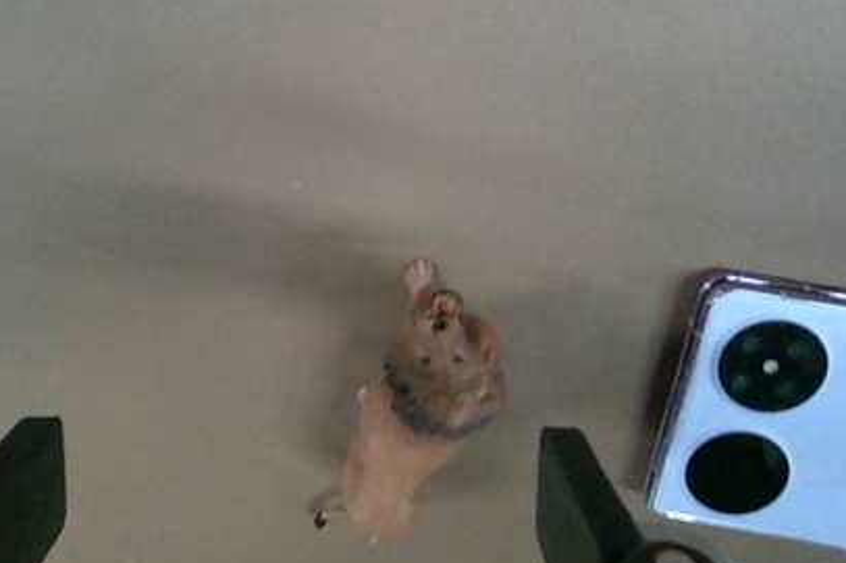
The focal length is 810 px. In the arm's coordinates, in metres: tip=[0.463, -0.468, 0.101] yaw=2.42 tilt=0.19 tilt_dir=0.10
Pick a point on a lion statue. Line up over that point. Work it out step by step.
Lion statue: at (420, 416)
Spot straight below the gripper: (365, 279)
Offset right in the picture ~ 0.022 m
Offset up in the picture ~ -0.011 m
Picture right, in the arm's axes = (cos(yaw), sin(yaw)) = (cos(2.42), sin(2.42)) = (-0.751, 0.661)
Picture up, in the arm's axes = (-sin(yaw), cos(yaw)) = (-0.661, -0.751)
Move = offset right * picture right + offset up * picture up = 0.022 * (-0.751, 0.661) + (-0.011) * (-0.661, -0.751) = (-0.009, 0.023) m
Target = tip + move = (0.463, -0.468) + (-0.009, 0.023) = (0.454, -0.445) m
Length of the move = sqrt((-0.009)**2 + 0.023**2) = 0.025 m
Lined up before moving (within 0.02 m)? 0.025 >= 0.02, so no
